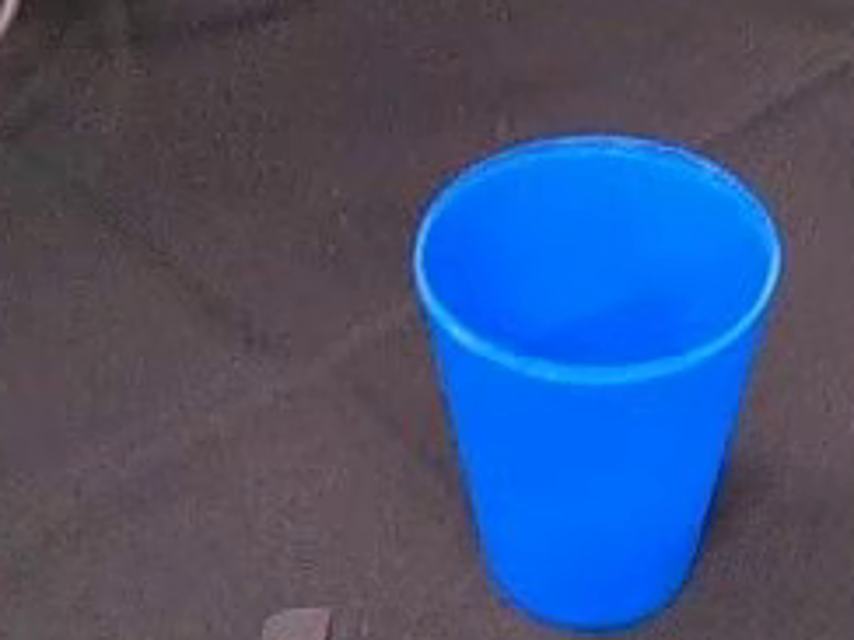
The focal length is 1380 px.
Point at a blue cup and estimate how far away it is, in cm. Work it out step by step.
Pixel: (596, 274)
Edge pixels: (501, 585), (630, 142)
Size in the image = √((630 − 501)² + (585 − 142)²) = 461 px
Actual size ≈ 9.2 cm
Depth = focal length × actual size / size in the image = 1380 × 9.2 / 461 = 27.5 cm
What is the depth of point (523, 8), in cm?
47.0
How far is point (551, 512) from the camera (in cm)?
24.8
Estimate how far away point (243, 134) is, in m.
0.413
